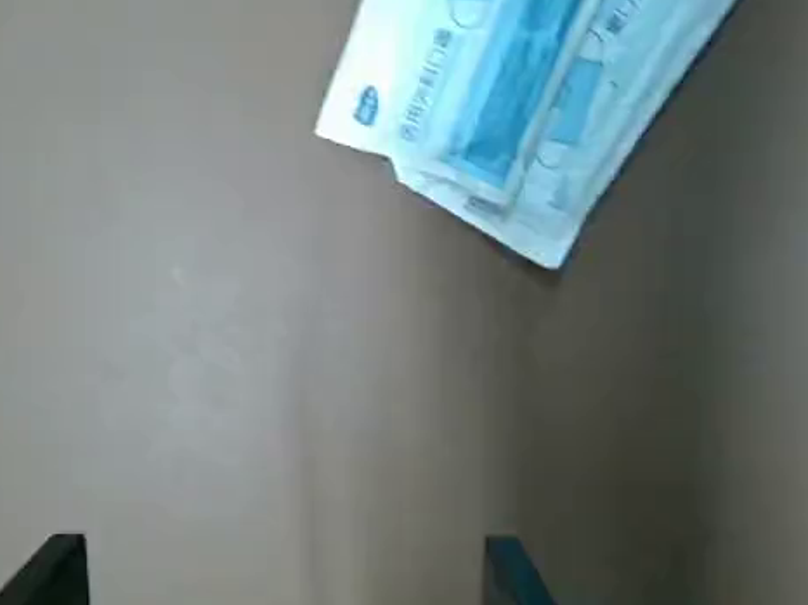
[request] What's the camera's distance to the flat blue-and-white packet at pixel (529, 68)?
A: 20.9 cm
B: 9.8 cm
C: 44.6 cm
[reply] C
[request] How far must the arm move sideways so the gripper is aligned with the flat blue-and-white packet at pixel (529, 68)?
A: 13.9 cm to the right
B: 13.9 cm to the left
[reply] A
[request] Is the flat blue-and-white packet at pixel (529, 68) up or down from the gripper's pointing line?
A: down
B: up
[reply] B
